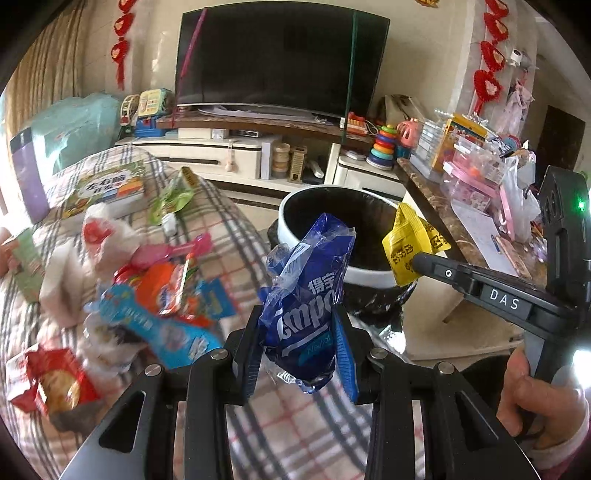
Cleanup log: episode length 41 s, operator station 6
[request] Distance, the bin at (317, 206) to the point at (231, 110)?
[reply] 112.4 centimetres or so.
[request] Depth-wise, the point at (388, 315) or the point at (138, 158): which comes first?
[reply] The point at (388, 315) is closest.
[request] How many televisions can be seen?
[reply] There is one television.
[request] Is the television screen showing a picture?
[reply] No, it's dark.
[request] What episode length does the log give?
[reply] 41 s
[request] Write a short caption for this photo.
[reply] Grippers holding wrappers in a cluttered living room
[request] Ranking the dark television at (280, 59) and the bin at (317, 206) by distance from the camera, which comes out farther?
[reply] The dark television.
